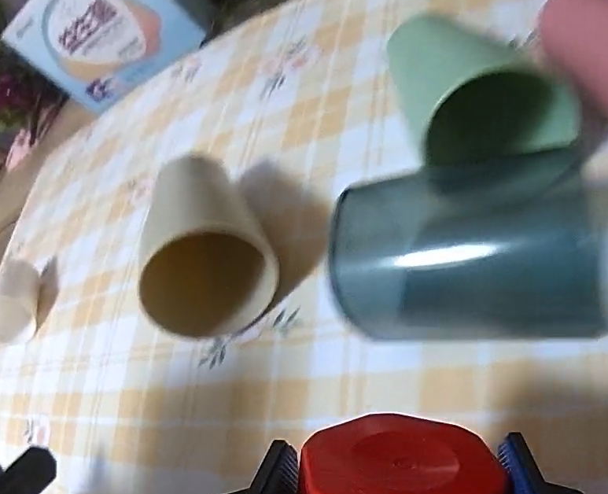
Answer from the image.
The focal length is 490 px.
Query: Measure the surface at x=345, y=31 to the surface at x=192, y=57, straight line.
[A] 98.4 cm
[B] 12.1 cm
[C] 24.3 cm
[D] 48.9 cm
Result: [C] 24.3 cm
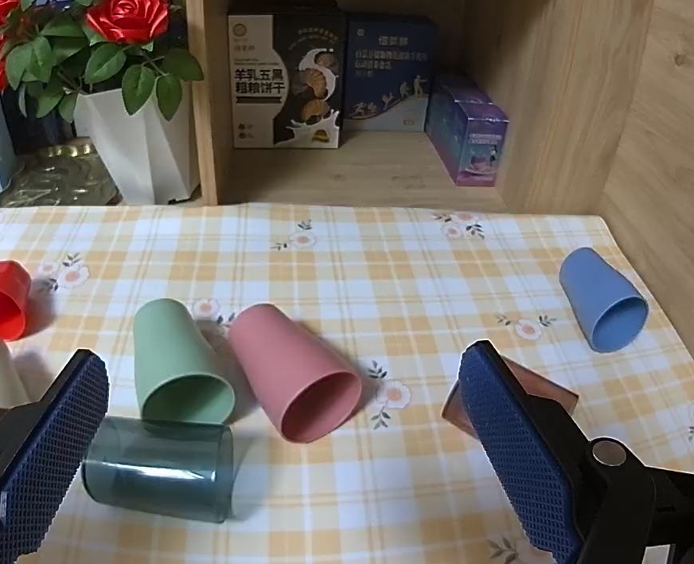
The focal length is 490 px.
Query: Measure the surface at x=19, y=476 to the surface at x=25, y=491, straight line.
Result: 0.3 cm
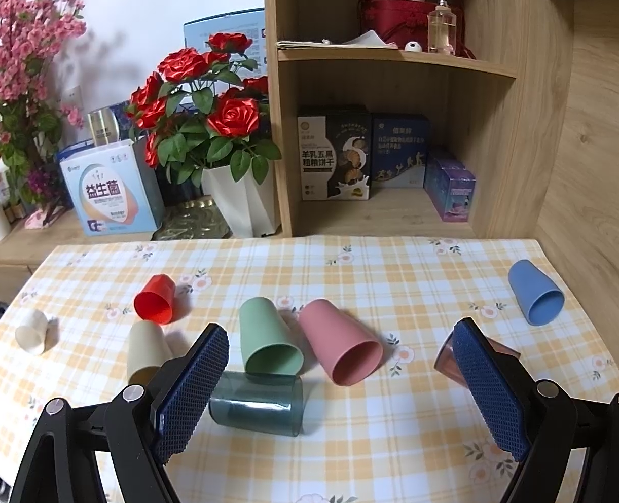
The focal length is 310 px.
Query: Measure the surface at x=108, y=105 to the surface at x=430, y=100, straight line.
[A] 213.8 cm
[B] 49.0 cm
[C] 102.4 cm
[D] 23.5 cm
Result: [C] 102.4 cm
